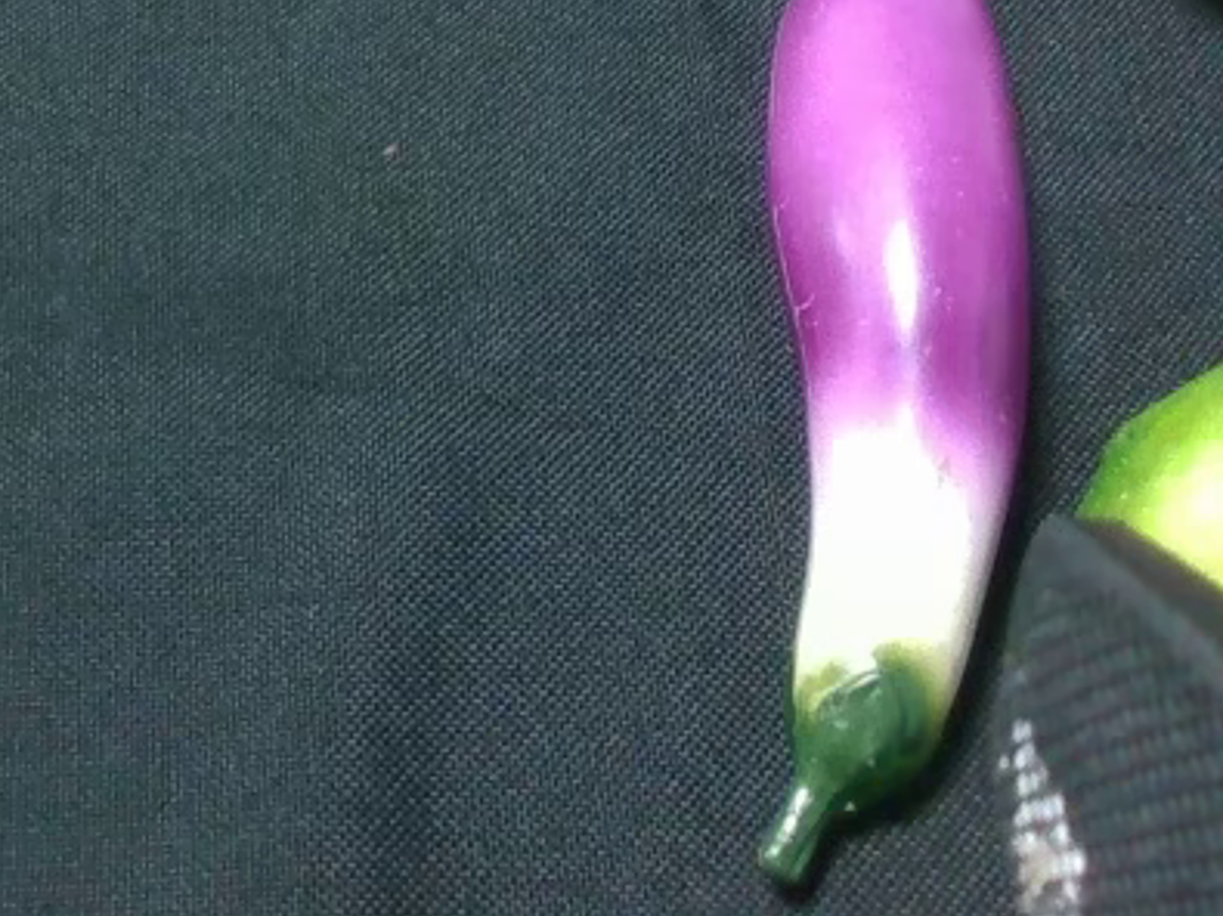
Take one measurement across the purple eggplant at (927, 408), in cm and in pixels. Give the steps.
Real size ≈ 4.0 cm
Opposite edges: (807, 408), (1023, 409)
Size in the image = √((1023 - 807)² + (409 - 408)²) = 216 px
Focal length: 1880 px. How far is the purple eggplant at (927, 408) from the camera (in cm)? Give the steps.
Distance = focal length × real size / size in the image = 1880 × 4.0 / 216 = 34.8 cm
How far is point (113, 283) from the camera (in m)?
0.406
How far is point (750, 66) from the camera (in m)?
0.432
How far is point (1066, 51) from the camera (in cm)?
43.1
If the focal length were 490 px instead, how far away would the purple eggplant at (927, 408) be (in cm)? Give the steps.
Distance = focal length × real size / size in the image = 490 × 4.0 / 216 = 9.1 cm
